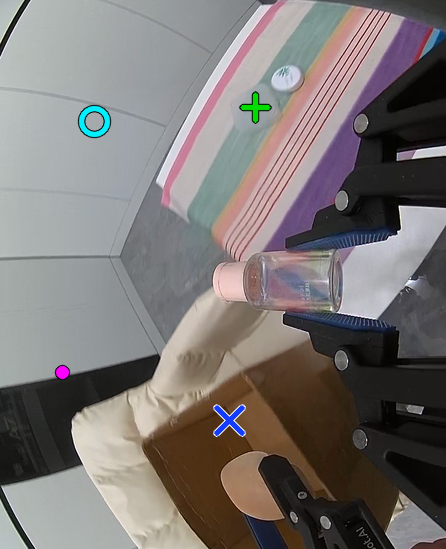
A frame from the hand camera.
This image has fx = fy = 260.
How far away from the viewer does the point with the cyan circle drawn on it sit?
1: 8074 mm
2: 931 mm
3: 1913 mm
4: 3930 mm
2
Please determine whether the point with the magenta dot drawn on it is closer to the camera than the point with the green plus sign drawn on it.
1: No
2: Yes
1
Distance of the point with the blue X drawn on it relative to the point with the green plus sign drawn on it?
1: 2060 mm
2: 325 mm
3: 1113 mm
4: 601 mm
4
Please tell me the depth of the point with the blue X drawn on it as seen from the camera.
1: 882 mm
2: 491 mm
2
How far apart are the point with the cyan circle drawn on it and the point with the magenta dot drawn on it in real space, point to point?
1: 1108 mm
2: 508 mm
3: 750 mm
1
